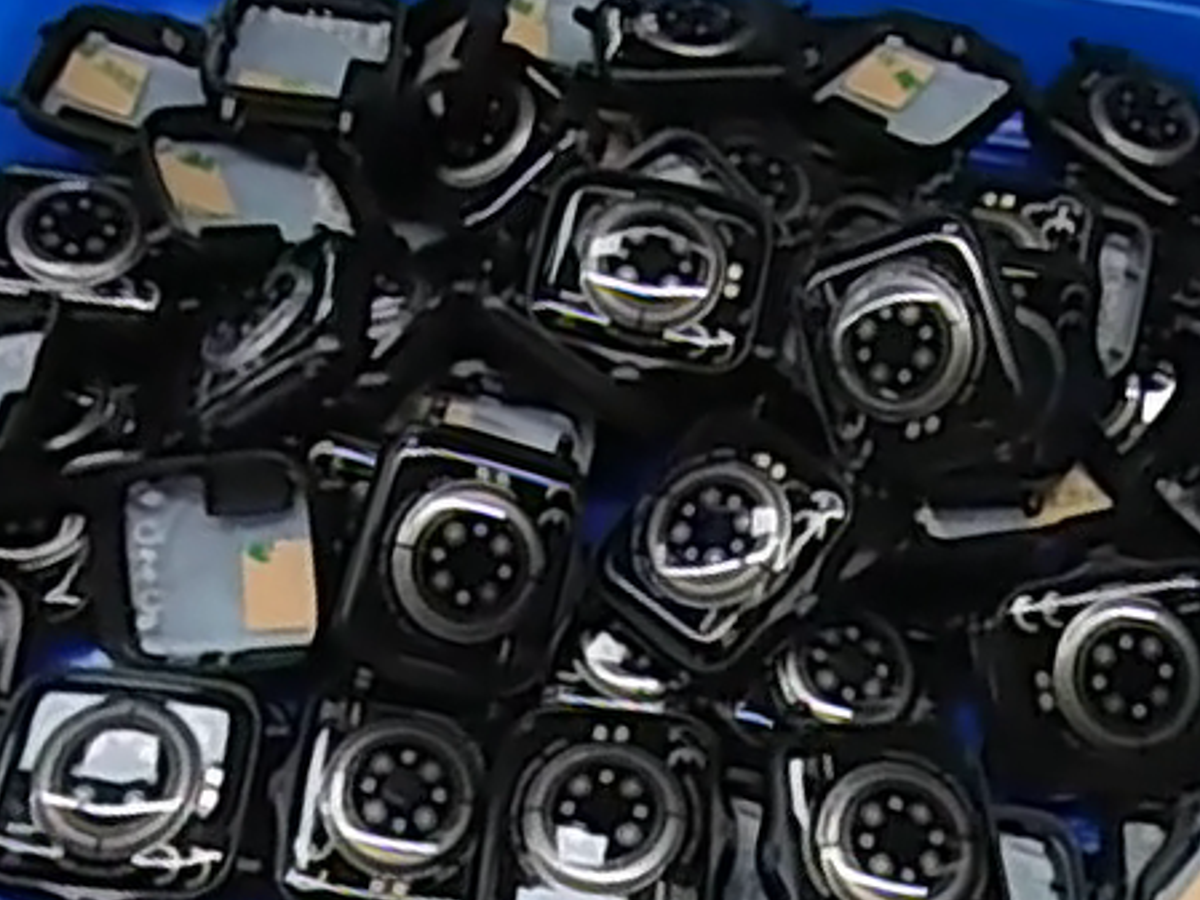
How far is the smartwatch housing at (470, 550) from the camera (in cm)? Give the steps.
Edge pixels: (500, 441), (422, 695)
Physical span ≈ 4.3 cm
Span in the image = √((500 - 422)² + (695 - 441)²) = 266 px
Focal length ≈ 1690 px
Distance from the camera = focal length × physical span / span in the image = 1690 × 4.3 / 266 = 27.3 cm
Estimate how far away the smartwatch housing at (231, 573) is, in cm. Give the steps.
Edge pixels: (219, 455), (220, 667)
Physical span ≈ 3.6 cm
Span in the image = √((220 - 219)² + (667 - 455)²) = 212 px
Distance from the camera = focal length × physical span / span in the image = 1690 × 3.6 / 212 = 28.7 cm
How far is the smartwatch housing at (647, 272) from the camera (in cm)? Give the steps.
Edge pixels: (526, 275), (769, 275)
Physical span ≈ 4.2 cm
Span in the image = 769 - 526 = 243 px
Distance from the camera = focal length × physical span / span in the image = 1690 × 4.2 / 243 = 29.2 cm
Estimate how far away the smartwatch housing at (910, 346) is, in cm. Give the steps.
Edge pixels: (937, 217), (937, 475)
Physical span ≈ 4.3 cm
Span in the image = 475 - 217 = 258 px
Distance from the camera = focal length × physical span / span in the image = 1690 × 4.3 / 258 = 28.2 cm
